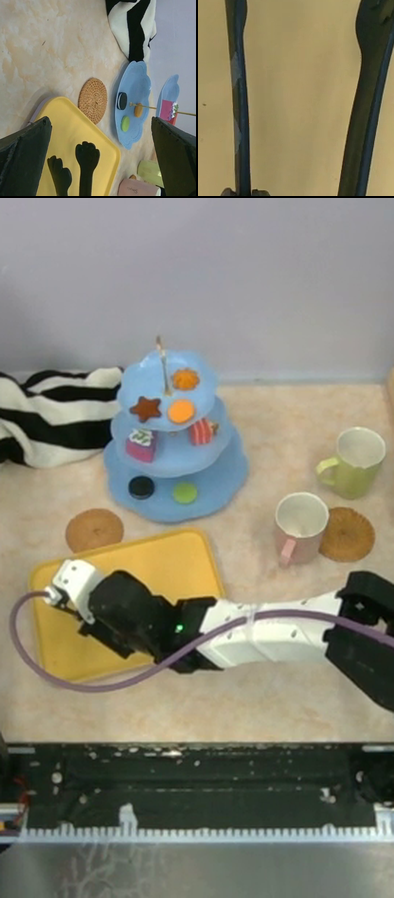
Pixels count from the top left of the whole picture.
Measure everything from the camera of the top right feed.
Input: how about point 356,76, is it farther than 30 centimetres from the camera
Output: no
